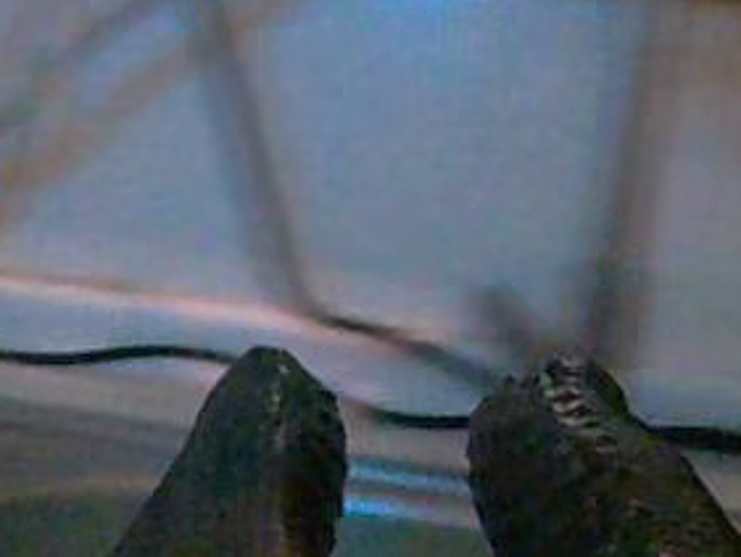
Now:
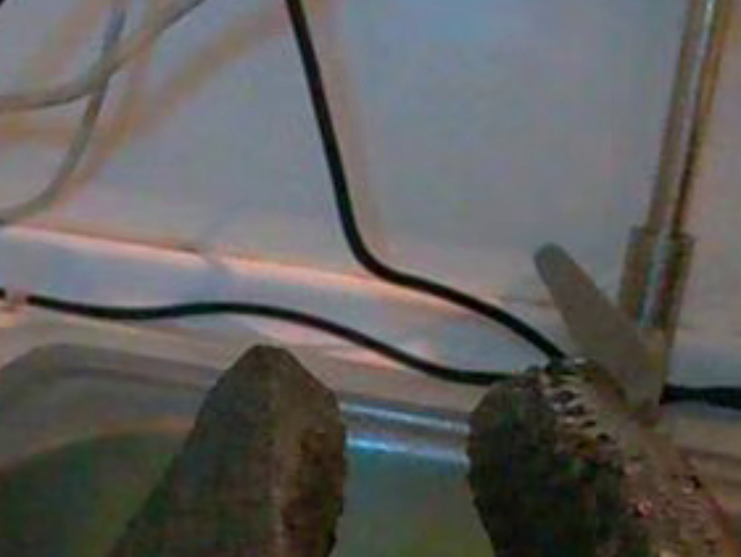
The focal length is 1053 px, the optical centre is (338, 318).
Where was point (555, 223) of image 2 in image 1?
[505, 262]
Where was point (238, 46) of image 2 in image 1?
[165, 76]
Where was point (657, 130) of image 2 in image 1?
[608, 159]
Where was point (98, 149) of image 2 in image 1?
[21, 187]
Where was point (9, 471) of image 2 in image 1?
out of view
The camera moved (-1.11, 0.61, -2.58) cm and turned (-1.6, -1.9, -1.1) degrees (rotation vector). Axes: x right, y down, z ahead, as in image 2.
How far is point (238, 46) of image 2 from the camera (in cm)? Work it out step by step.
Same point in image 1: (165, 76)
Lens distortion: small
Without the rotation = (165, 76) rotated by (1.6, 1.9, 1.1) degrees = (205, 43)
Shift in x = 205 - 238 = -33 px
Pixels from centre = 205 - 338 = -133 px
Depth = (focal length × move right - pixels from centre × move ahead) / shift = (1053 × (-1.11) - (-133) × (-2.58)) / (-33) = (-1168.83 - 343.14) / (-33) = -1511.97 / (-33) = 45.8 cm
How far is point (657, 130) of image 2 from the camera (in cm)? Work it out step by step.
Same point in image 1: (608, 159)
Lens distortion: small
Without the rotation = (608, 159) rotated by (1.6, 1.9, 1.1) degrees = (650, 133)
Shift in x = 650 - 657 = -7 px, too small to triangulate
Estimated depth ≈ 43.9 cm
